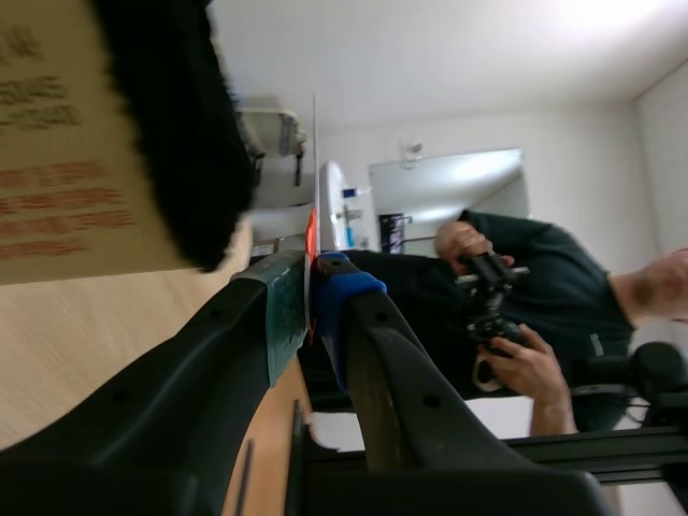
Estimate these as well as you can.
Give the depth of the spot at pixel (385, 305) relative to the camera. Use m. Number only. 0.10
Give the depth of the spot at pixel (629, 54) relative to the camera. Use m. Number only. 1.84
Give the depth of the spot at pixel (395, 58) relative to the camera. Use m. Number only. 1.80
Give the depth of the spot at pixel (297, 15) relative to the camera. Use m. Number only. 1.48
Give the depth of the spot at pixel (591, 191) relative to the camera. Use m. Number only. 2.42
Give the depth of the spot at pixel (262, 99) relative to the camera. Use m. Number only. 2.09
